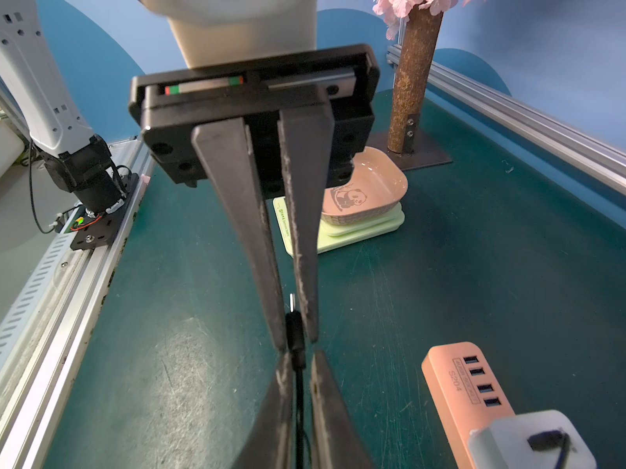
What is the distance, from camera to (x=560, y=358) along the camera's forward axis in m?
0.29

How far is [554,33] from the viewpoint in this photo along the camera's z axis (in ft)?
1.41

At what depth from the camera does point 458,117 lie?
25.34 inches

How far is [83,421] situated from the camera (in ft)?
0.89

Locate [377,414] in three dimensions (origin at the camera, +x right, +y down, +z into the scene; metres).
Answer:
(0.061, 0.160, 0.266)

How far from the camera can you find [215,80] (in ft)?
0.32

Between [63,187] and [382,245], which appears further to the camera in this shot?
[63,187]

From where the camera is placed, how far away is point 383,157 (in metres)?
0.42

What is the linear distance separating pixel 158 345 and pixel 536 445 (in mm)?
359

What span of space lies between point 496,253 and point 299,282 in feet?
1.25

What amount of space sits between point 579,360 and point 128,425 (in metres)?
0.46

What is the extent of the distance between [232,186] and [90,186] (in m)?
0.52

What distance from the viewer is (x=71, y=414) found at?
0.906ft

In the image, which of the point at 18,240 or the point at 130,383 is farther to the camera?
the point at 18,240

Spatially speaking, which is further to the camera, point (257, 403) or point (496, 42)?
point (496, 42)

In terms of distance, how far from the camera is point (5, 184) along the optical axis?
619 mm

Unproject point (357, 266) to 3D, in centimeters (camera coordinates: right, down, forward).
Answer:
(6.1, 4.1, 38.0)

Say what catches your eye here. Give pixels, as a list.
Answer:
- black cable [299,405]
